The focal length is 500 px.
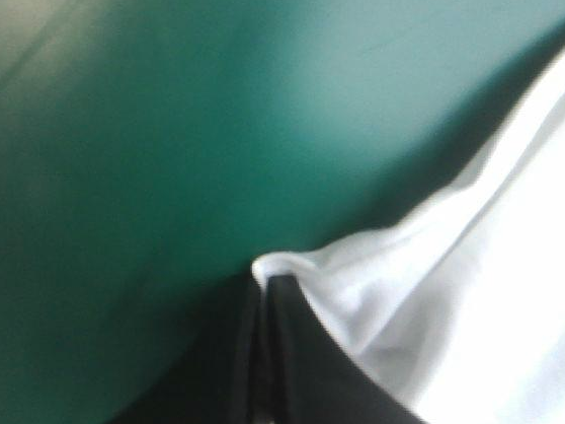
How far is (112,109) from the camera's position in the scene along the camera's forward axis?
103mm

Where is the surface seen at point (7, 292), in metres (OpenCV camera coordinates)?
(-0.064, 0.019, 0.116)

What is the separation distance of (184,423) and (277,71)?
7.0 cm

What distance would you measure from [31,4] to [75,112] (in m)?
0.022

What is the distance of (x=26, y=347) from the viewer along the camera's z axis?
0.122 m

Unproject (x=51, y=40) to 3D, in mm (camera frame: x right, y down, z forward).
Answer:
(-46, -34, 97)

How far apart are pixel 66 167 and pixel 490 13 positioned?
0.095 m

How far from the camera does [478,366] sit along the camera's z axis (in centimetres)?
13.5

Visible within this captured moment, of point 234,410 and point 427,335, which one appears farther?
point 427,335

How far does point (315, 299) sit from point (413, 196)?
0.033 meters

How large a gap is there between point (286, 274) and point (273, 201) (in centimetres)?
1.7

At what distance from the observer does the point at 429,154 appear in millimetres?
115

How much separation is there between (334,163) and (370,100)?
1.6 cm

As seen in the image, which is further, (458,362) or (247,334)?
(458,362)

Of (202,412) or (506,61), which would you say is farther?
(506,61)

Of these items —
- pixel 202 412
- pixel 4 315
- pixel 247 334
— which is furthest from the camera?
pixel 4 315

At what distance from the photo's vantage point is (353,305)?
121 millimetres

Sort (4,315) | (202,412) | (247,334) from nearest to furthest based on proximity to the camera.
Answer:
(202,412)
(247,334)
(4,315)

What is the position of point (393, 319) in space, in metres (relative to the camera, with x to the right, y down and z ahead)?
(0.027, 0.026, 0.126)

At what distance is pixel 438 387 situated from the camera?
0.132 meters

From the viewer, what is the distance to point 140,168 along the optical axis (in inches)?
4.27

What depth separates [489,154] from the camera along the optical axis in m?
0.114

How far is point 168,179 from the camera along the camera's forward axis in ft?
0.361
